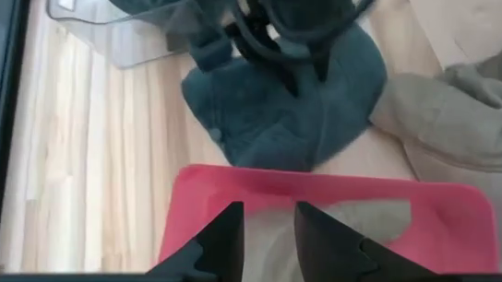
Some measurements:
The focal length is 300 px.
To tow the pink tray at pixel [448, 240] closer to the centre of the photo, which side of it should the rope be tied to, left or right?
left

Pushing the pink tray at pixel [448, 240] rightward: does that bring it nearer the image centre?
no

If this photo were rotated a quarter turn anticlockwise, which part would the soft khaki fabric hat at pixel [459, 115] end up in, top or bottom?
top

